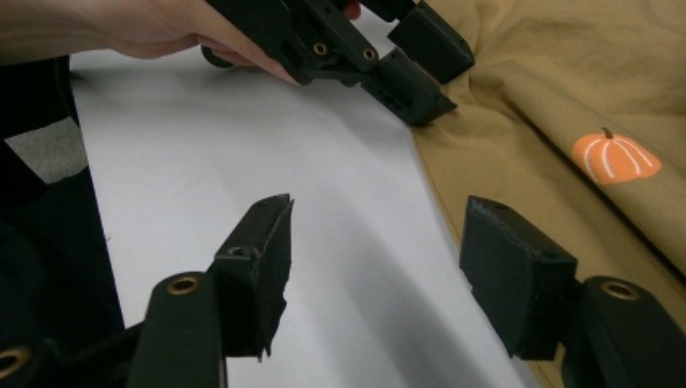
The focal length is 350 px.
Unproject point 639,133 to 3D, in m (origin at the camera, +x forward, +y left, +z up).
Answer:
(0.154, -0.131, 0.027)

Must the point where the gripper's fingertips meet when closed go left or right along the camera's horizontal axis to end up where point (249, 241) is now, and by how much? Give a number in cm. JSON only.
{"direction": "left", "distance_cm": 2.8}

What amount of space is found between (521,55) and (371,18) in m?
0.103

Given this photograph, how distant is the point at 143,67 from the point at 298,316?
0.236 meters

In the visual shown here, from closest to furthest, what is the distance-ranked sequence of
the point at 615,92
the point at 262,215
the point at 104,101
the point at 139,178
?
the point at 262,215 < the point at 615,92 < the point at 139,178 < the point at 104,101

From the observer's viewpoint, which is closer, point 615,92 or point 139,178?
point 615,92

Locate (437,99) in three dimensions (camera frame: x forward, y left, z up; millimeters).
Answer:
(157, -42, 42)

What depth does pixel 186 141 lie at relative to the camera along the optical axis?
21.4 cm

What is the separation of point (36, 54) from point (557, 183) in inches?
12.30

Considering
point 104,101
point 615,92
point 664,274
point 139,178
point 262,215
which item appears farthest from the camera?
point 104,101

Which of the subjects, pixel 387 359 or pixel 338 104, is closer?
pixel 387 359

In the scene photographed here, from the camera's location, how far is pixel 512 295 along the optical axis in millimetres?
76

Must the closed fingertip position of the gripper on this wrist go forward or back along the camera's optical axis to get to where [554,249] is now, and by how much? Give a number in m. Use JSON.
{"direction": "back", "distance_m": 0.041}

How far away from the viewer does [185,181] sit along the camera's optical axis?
19.7 cm

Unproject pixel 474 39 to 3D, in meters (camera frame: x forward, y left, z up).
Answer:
(0.194, -0.073, 0.086)

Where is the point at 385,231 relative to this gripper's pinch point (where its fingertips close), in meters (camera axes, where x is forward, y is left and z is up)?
(0.044, -0.010, -0.010)

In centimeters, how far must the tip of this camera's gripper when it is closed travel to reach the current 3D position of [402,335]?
5.2

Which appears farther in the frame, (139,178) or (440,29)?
(139,178)

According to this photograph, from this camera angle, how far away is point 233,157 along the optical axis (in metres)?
0.199

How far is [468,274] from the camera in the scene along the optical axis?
0.319 feet

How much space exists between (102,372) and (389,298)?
3.92 inches

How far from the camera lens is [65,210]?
0.293 m

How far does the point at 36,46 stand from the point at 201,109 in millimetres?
107

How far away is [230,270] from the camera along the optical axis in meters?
0.067

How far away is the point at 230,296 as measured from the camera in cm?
6.8

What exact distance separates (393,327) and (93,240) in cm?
25.7

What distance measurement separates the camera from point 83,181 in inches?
12.39
